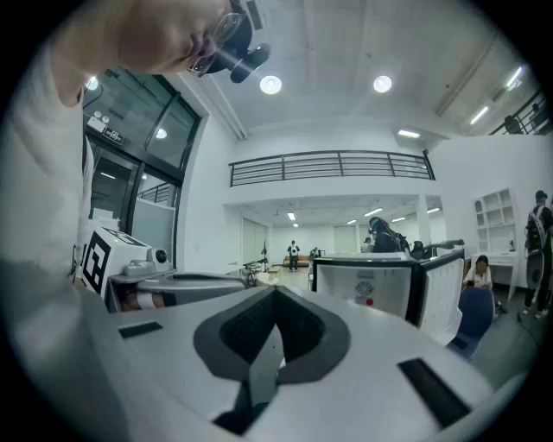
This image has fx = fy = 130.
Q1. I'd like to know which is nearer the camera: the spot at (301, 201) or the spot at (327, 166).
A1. spot at (327, 166)

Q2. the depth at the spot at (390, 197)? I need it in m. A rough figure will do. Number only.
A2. 2.8

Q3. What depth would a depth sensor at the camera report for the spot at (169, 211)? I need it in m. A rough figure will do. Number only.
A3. 2.1

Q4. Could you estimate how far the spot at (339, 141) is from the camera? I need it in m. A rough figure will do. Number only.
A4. 3.2

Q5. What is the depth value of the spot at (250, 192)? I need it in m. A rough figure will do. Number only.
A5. 3.3

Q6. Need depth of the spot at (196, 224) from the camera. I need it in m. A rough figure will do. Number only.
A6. 2.5

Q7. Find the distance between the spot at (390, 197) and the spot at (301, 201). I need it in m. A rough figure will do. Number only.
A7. 2.5

